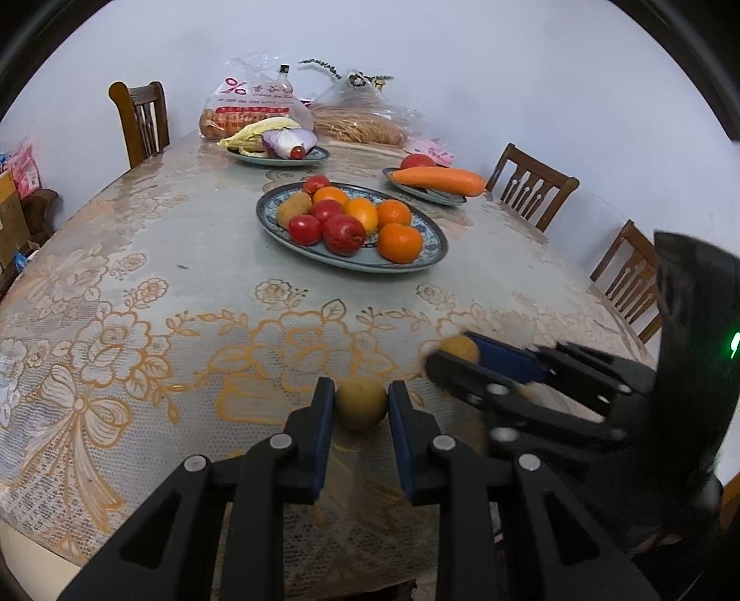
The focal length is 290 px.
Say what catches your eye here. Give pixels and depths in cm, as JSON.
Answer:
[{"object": "carrot", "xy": [440, 180], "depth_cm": 37.9}, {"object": "yellow-brown round fruit", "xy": [361, 402], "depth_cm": 10.9}]

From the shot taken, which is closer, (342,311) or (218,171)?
(342,311)

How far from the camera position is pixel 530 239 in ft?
1.405

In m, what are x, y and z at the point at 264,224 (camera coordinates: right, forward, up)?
(-0.069, 0.196, 0.068)

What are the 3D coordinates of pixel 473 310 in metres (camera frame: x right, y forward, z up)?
(0.092, 0.212, 0.004)

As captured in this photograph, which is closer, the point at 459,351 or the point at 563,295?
the point at 459,351

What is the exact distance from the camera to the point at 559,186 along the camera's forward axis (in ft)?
2.777

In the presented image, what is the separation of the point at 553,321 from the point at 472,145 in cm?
144.2

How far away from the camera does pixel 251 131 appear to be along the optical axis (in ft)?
1.144

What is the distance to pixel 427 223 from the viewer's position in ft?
0.908

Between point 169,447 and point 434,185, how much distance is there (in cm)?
43.3

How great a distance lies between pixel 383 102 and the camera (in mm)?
635

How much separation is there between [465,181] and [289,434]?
1.450ft

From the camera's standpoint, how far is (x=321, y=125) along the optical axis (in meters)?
0.624

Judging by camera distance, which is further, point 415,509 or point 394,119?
point 394,119

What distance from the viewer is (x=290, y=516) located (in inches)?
3.40

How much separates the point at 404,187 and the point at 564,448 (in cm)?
38.3

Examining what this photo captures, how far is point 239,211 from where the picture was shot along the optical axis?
24.7cm
